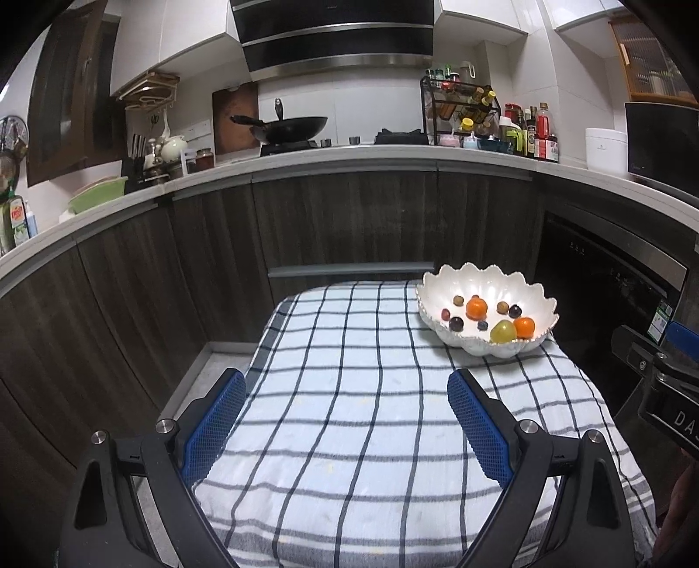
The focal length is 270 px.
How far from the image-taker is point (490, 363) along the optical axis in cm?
39.1

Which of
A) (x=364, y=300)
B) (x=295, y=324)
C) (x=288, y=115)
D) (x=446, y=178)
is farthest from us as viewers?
(x=288, y=115)

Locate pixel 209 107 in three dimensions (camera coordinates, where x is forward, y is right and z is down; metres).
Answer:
(1.056, -0.755, -1.043)

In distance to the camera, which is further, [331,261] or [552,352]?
[331,261]

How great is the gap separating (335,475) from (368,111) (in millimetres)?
1407

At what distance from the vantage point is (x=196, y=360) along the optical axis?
1.03 metres

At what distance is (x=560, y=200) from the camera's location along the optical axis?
23.75 inches

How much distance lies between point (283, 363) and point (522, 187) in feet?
2.96

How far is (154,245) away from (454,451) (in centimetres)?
103.2

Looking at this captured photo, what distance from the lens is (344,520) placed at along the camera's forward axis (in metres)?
0.21

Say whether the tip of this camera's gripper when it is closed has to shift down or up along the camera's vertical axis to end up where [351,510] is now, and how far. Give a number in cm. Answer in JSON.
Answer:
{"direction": "down", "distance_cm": 18.9}

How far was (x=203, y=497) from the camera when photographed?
21.4 cm

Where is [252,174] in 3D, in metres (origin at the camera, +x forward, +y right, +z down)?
(0.768, -0.303, -0.397)

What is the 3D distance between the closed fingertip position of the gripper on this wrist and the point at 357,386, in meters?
0.27

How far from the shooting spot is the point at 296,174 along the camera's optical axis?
0.77 m

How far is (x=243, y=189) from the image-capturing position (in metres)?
0.79

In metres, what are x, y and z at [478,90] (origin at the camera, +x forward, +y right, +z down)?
(0.778, 0.561, -0.879)

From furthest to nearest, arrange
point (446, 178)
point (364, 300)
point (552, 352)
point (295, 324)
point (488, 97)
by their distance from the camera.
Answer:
point (488, 97), point (446, 178), point (364, 300), point (295, 324), point (552, 352)

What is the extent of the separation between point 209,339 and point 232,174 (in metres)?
0.76

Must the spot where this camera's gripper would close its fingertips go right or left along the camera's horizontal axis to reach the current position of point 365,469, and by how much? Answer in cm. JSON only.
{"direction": "right", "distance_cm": 2.3}

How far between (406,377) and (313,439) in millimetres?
170

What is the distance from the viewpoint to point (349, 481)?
0.25 meters

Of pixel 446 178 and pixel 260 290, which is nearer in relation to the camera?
pixel 446 178

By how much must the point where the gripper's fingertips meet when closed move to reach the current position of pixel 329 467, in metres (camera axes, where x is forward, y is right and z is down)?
(0.136, -0.019, 0.163)

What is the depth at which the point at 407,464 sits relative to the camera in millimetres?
263

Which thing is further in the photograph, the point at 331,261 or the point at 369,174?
the point at 331,261

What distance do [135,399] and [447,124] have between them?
1727 mm
